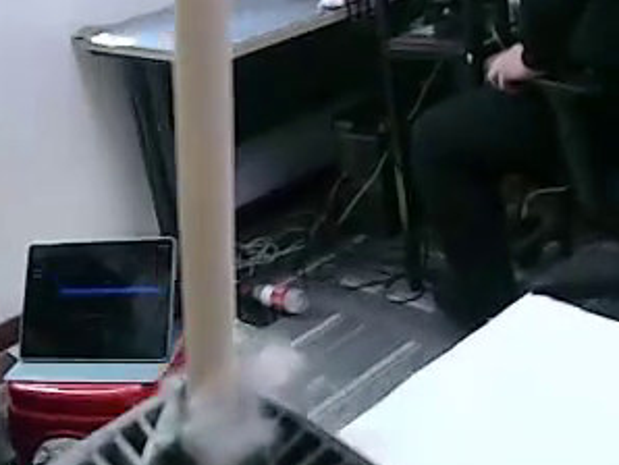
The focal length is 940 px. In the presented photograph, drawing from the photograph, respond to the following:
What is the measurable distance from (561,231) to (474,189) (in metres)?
0.438

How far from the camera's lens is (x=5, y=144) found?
2221mm

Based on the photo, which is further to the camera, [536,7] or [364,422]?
[536,7]

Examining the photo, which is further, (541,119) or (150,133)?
(150,133)

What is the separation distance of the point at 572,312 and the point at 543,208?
156.8cm

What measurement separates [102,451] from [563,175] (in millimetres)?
1836

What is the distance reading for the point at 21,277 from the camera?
231.4 cm

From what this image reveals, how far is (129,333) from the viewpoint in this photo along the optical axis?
1.384 metres

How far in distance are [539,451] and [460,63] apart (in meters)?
1.532

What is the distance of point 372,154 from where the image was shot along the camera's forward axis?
2.666 m

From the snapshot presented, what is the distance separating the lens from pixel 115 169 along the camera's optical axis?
244.7 centimetres

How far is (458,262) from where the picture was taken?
208.1cm

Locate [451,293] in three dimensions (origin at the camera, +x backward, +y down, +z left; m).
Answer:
(-2.328, 0.151, -0.349)

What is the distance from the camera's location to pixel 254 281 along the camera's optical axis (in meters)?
2.530

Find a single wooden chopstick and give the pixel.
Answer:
[198, 44]

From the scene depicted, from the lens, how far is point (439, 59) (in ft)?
6.900

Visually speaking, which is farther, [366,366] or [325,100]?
[325,100]

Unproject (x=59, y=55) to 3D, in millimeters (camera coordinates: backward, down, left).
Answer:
(-2282, -438, 617)
